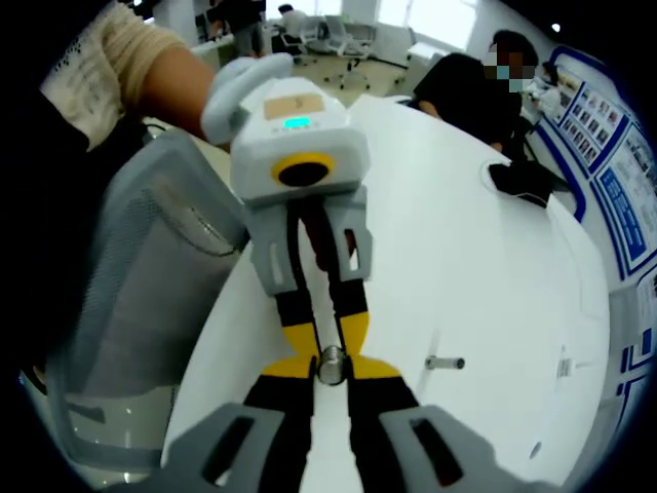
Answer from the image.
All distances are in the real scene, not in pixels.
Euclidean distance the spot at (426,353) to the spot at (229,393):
8.6 in
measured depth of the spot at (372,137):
14.2 in
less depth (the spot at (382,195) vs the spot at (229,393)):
The spot at (229,393)
